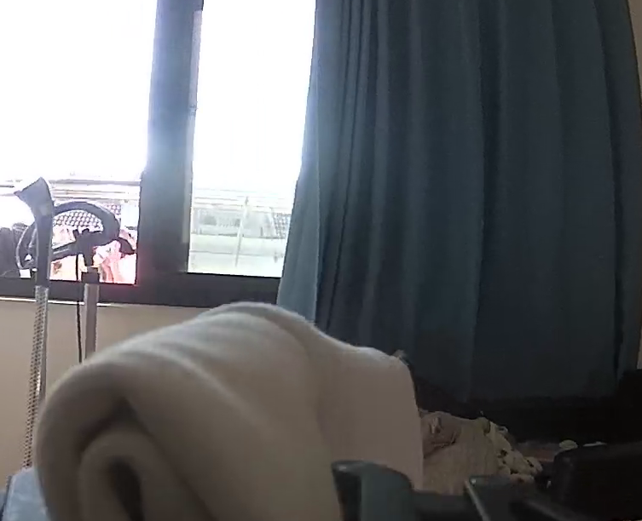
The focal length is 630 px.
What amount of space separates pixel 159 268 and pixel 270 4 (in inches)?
36.53

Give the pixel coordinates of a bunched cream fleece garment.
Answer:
(224, 420)

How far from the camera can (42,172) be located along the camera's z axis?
183.7cm

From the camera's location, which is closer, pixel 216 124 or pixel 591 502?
pixel 591 502

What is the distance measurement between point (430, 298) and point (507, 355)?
0.302 meters

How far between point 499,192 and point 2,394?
5.033 ft

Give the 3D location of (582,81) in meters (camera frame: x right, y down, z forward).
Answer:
(0.885, -0.589, 1.935)

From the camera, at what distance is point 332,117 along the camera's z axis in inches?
68.14

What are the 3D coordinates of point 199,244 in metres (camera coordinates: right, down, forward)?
(-0.361, -0.048, 1.884)

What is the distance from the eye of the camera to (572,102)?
75.69 inches

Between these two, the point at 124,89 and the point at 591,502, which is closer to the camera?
the point at 591,502

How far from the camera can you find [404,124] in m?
1.787

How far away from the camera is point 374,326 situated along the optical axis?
5.671ft

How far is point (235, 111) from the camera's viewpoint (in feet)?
6.303

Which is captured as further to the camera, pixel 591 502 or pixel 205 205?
pixel 205 205

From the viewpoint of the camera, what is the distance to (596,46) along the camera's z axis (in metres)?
1.955

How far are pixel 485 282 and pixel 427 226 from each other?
9.34 inches

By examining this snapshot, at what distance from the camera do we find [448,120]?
1821 mm
